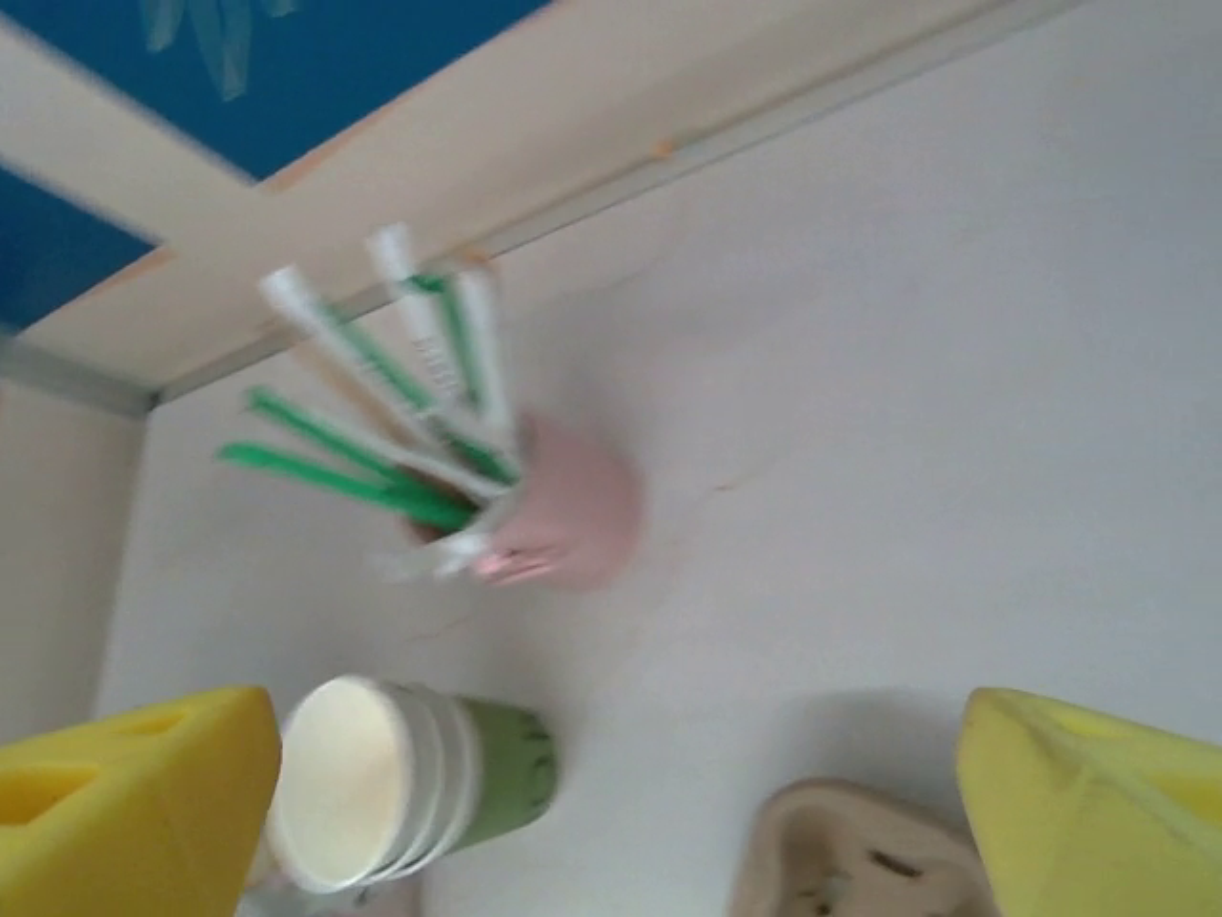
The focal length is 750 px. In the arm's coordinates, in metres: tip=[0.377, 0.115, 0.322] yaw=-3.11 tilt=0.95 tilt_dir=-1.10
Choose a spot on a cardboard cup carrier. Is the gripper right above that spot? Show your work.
Cardboard cup carrier: at (860, 870)
Where the gripper would land: (954, 738)
Gap right in the image ≈ -0.045 m
Gap up in the image ≈ -0.055 m
Image right, in the arm's axes = (cos(yaw), sin(yaw)) = (cos(-3.11), sin(-3.11)) = (-1.000, -0.032)
Image up, in the arm's axes = (-sin(yaw), cos(yaw)) = (0.032, -1.000)
Move = gap right · image right + gap up · image up = -0.045 · (-1.000, -0.032) + (-0.055) · (0.032, -1.000) = (0.043, 0.056) m
New position = tip + move = (0.377, 0.115) + (0.043, 0.056) = (0.420, 0.171) m
Distance to move = √(0.043² + 0.056²) = 0.071 m
Lined up (within 0.02 m)? 0.071 ≥ 0.02, so no
